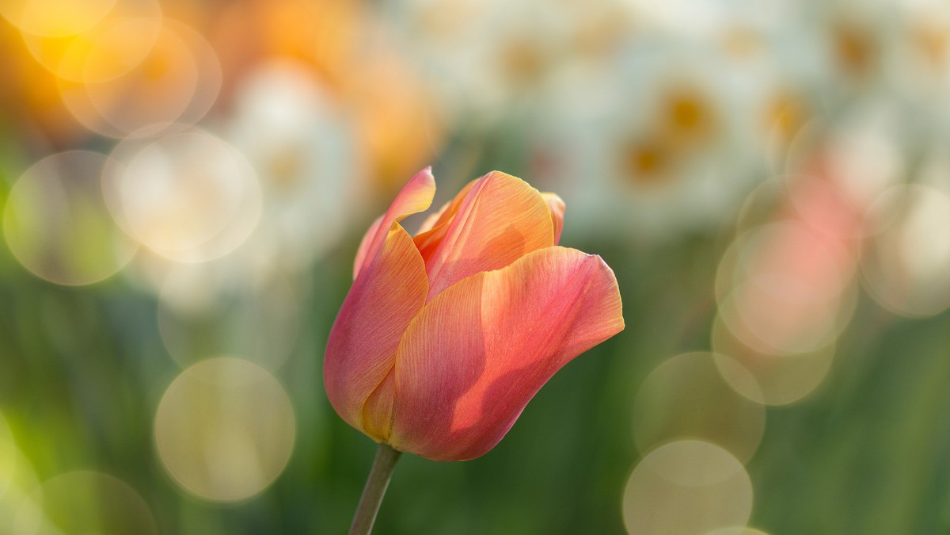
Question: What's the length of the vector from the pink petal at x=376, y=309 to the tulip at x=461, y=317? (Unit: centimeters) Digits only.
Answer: 1.8

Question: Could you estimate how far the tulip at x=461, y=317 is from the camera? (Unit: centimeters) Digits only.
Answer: 24.8

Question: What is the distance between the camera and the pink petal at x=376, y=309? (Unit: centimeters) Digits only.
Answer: 25.5

